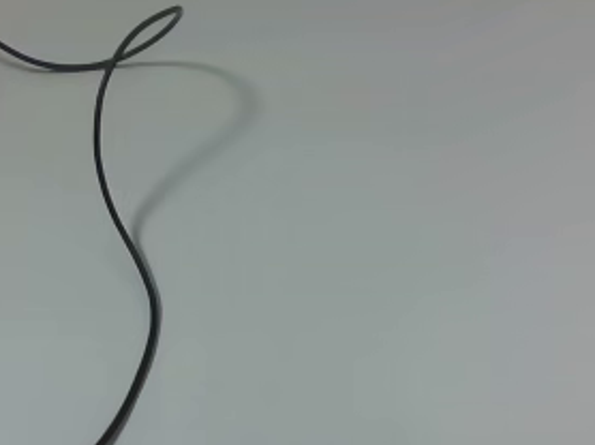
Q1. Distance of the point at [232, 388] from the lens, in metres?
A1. 0.438 metres

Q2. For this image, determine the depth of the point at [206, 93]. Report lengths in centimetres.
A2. 54.1 centimetres

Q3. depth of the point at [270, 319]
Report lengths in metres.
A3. 0.459 metres

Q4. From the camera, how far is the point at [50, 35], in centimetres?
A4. 56.6 centimetres

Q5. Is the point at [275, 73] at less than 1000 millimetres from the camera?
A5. yes

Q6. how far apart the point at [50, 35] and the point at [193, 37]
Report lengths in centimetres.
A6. 6.3 centimetres

